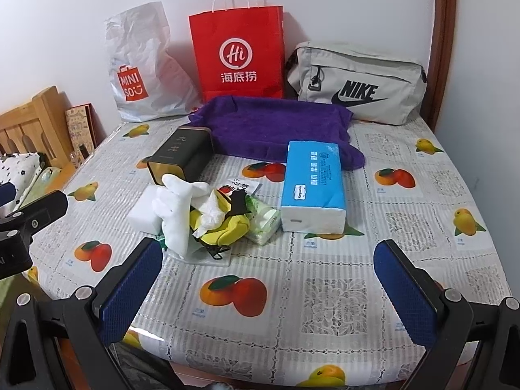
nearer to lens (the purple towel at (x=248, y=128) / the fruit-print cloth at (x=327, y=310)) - the fruit-print cloth
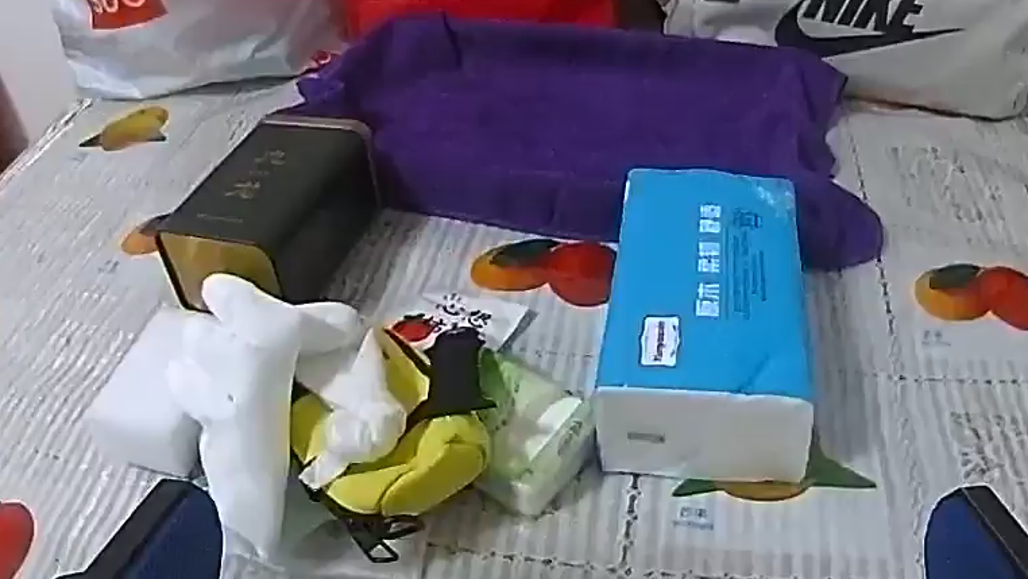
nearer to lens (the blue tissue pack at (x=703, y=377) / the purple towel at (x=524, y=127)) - the blue tissue pack
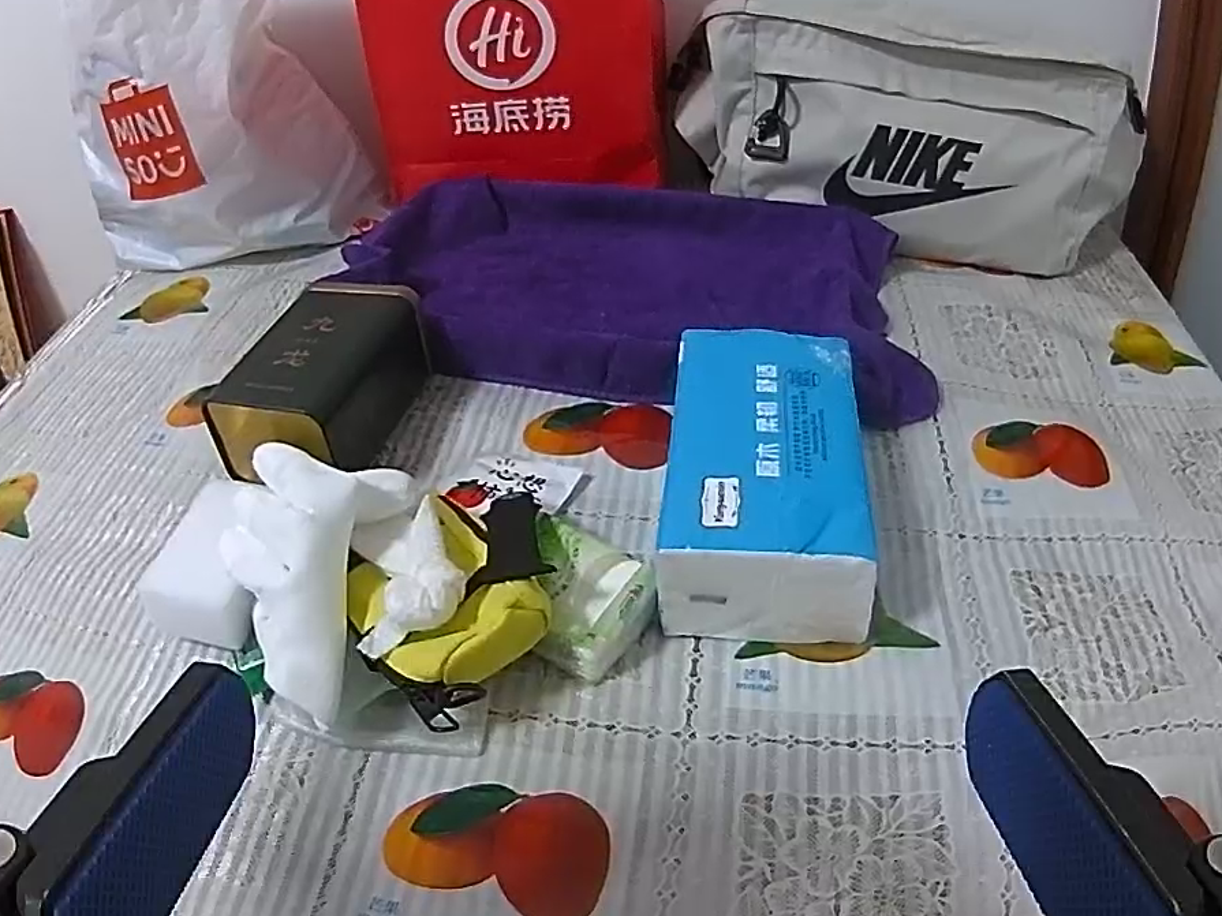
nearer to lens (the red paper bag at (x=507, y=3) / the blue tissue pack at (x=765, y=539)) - the blue tissue pack
